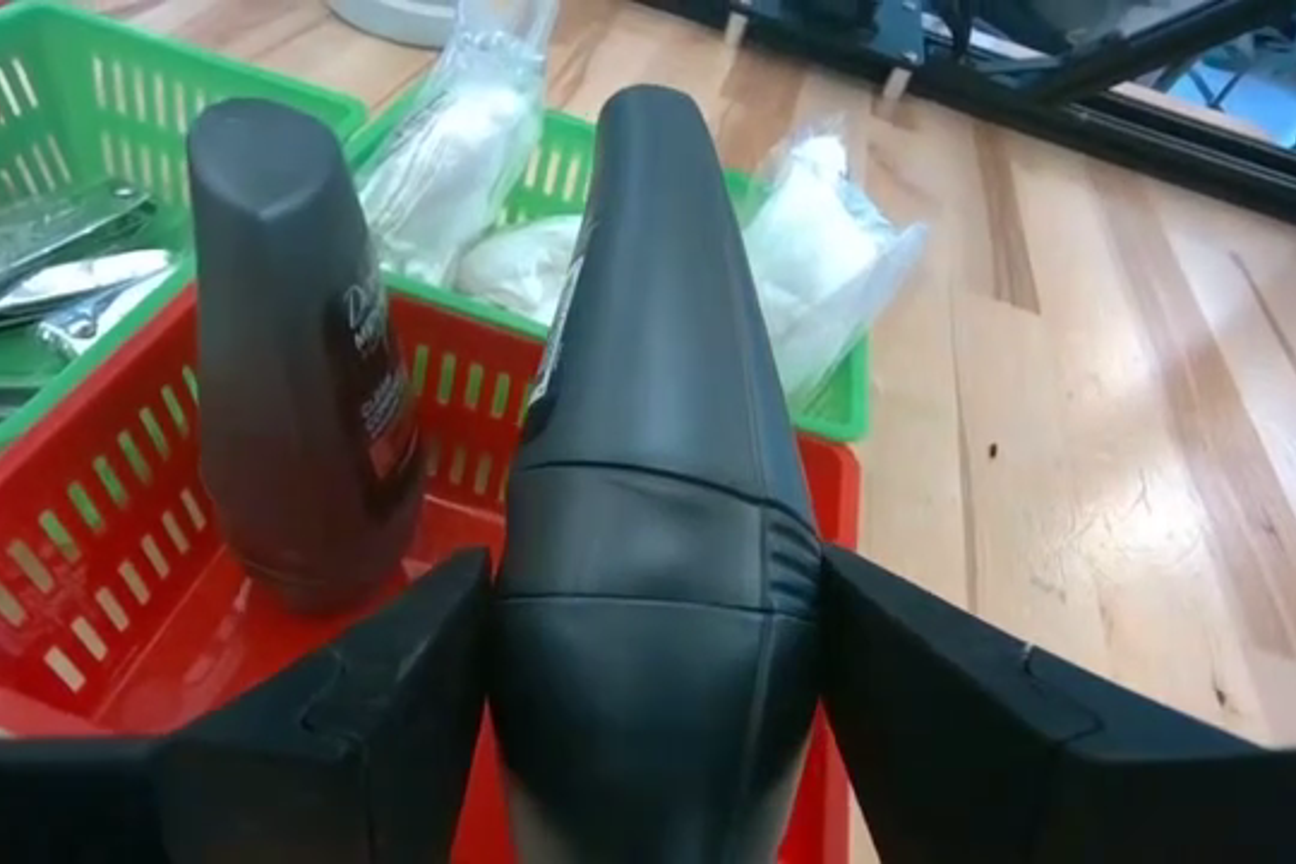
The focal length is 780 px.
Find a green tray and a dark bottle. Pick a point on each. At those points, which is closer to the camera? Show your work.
Green tray: at (44, 99), depth ≈ 24.4 cm
Dark bottle: at (310, 442), depth ≈ 13.3 cm
Depths: 13.3 < 24.4
Closer to the camera: dark bottle
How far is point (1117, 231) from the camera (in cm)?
42.5
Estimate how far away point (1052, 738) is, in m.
0.06
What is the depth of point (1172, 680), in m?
0.23
